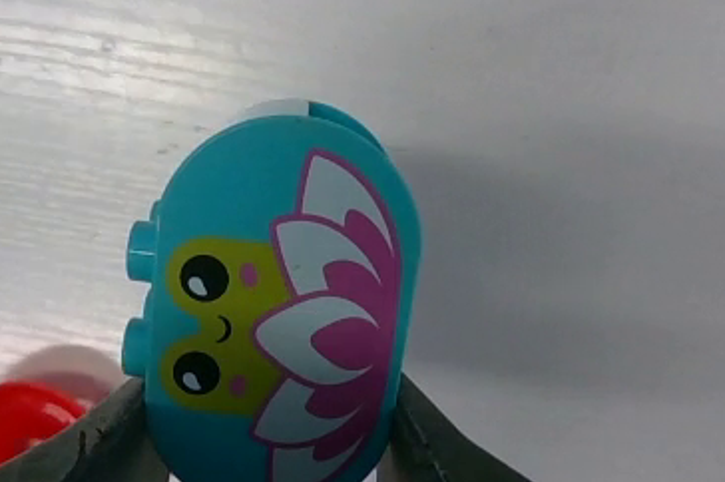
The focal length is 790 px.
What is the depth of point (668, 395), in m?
0.220
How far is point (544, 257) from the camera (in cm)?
21.3
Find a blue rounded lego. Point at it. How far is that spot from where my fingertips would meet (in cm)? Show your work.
Where the fingertips would meet: pixel (272, 388), depth ~ 14.9 cm
Blue rounded lego: pixel (277, 249), depth ~ 11.5 cm
Ahead = object depth - fingertip depth = 11.5 - 14.9 = -3.4 cm
Right of the fingertips ~ 0.2 cm
Down from the fingertips ~ -2.4 cm
Straight-line distance = sqrt(ahead**2 + right**2 + down**2) = sqrt((-3.4)**2 + 0.2**2 + (-2.4)**2) = 4.2 cm
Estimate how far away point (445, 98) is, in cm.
20.5
